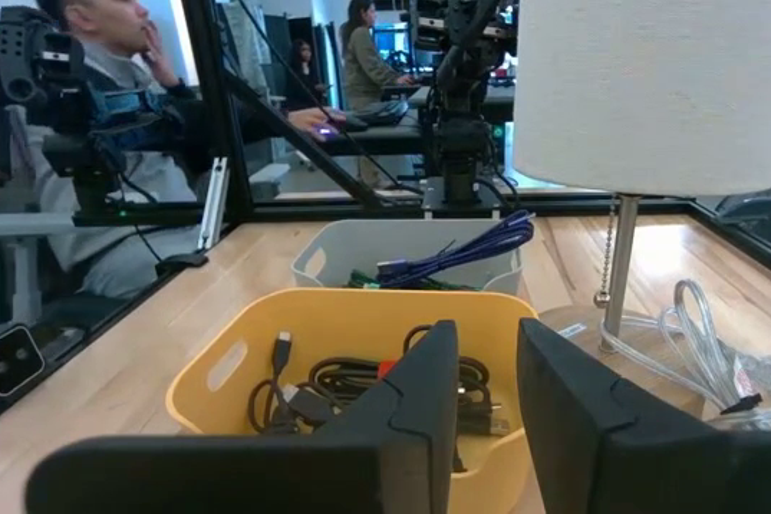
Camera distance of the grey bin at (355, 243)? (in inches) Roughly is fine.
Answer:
Depth: 20 in.
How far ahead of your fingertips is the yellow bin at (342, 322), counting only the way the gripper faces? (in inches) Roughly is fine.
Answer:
That'd be 8 in.
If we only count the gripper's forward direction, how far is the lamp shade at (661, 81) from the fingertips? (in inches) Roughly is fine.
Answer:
Approx. 6 in.
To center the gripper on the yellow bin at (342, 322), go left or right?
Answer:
Left!
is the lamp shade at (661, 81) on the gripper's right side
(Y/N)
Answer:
Y
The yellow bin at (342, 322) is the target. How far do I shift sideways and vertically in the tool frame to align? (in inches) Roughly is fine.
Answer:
Go 3 in left and 4 in down.
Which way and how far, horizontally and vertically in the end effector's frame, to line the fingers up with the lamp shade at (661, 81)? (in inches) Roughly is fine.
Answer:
It's 4 in right and 2 in up.
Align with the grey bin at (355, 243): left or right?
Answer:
That's left.
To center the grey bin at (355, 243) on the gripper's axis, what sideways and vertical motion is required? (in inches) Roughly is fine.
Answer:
Shift 4 in left and 4 in down.
